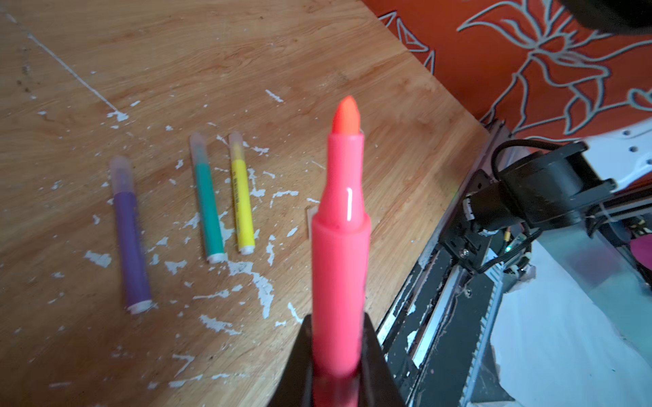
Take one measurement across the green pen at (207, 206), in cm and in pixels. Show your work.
True size ~ 13.5 cm
Opposite edges: (193, 133), (218, 262)
Size in pixels = sqrt((218 - 193)**2 + (262 - 133)**2) = 131 px
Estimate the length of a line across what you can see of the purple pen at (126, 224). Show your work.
True size ~ 13.4 cm
Opposite edges: (116, 156), (140, 312)
Size in pixels = sqrt((140 - 116)**2 + (312 - 156)**2) = 158 px
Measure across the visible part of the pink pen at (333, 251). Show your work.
True size ~ 1.4 cm
Opposite edges: (312, 251), (368, 251)
Size in pixels = 368 - 312 = 56 px
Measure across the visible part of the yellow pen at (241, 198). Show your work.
True size ~ 13.4 cm
Opposite edges: (234, 132), (247, 254)
Size in pixels = sqrt((247 - 234)**2 + (254 - 132)**2) = 123 px
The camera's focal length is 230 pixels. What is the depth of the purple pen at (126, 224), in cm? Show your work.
Depth = focal length * true size / size in pixels = 230 * 13.4 / 158 = 19.5 cm
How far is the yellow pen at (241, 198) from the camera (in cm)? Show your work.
Depth = focal length * true size / size in pixels = 230 * 13.4 / 123 = 25.1 cm
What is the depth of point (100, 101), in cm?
24.0
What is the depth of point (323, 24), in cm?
44.4
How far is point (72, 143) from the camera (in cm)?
21.6
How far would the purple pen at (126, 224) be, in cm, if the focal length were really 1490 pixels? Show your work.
Depth = focal length * true size / size in pixels = 1490 * 13.4 / 158 = 126.4 cm
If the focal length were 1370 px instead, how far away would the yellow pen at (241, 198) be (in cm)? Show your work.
Depth = focal length * true size / size in pixels = 1370 * 13.4 / 123 = 149.3 cm
